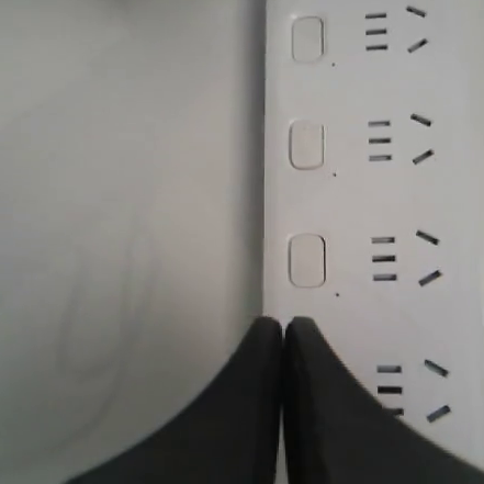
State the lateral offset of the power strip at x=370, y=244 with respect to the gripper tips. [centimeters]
3.0 cm right
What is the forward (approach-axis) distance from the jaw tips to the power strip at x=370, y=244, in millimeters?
60 mm
